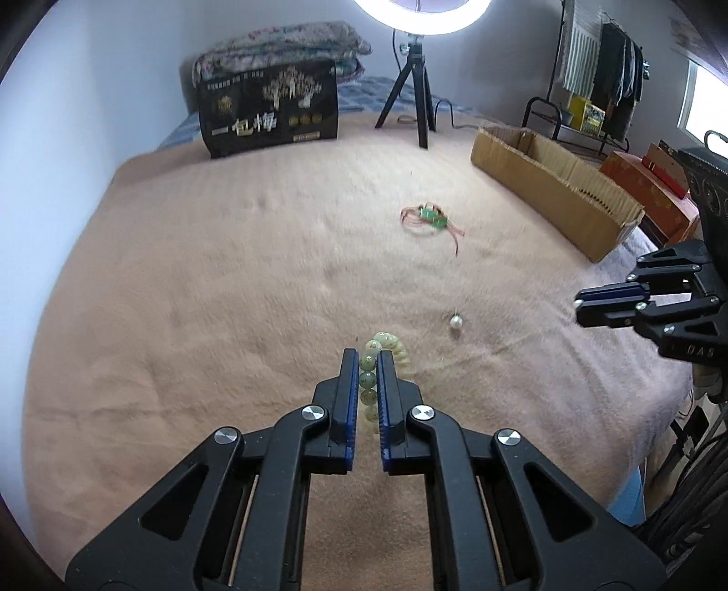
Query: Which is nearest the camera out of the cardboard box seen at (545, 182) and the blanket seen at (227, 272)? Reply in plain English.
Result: It looks like the blanket is nearer.
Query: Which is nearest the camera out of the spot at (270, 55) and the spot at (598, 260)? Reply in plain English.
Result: It looks like the spot at (598, 260) is nearer.
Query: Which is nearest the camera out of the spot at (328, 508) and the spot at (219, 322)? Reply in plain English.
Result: It looks like the spot at (328, 508) is nearer.
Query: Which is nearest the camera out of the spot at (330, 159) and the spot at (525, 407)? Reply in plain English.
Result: It looks like the spot at (525, 407) is nearer.
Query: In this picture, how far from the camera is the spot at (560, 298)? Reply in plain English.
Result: I'd estimate 215 mm.
